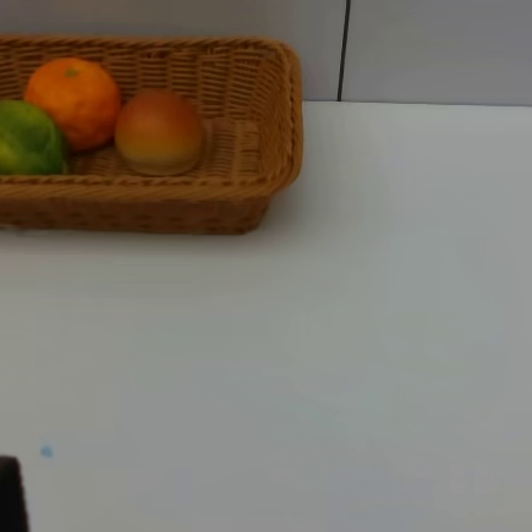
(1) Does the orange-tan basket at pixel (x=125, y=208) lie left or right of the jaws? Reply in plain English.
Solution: Measured against the claw, the orange-tan basket at pixel (x=125, y=208) lies left.
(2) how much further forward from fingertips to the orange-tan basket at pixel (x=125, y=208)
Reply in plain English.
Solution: The forward offset of the orange-tan basket at pixel (x=125, y=208) from the gripper's fingertips along the gripper's pointing direction is 40.1cm.
